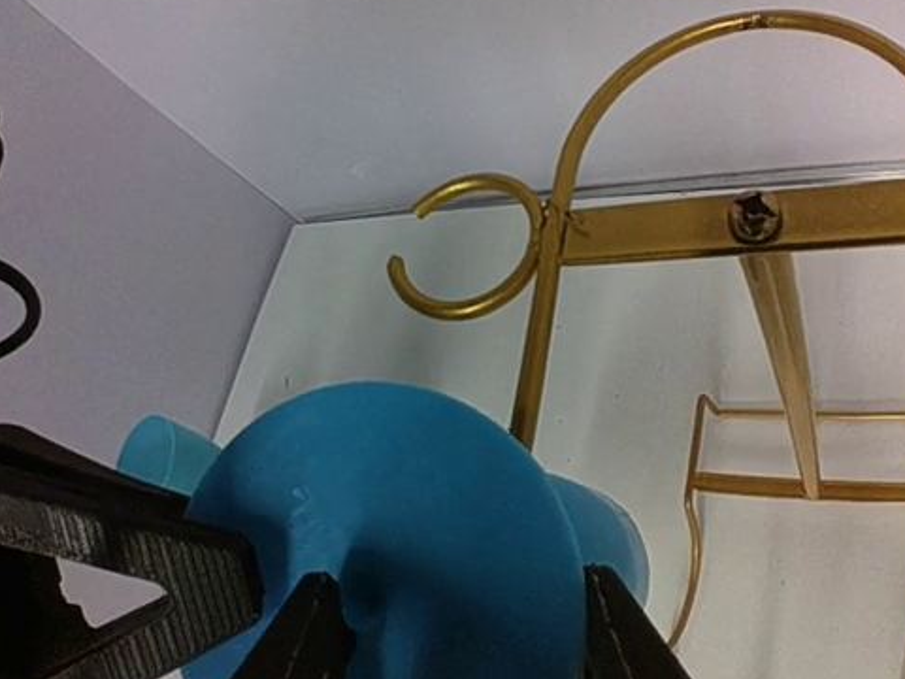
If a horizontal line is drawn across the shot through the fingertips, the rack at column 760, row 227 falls above it.
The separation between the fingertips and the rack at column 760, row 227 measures 8 centimeters.
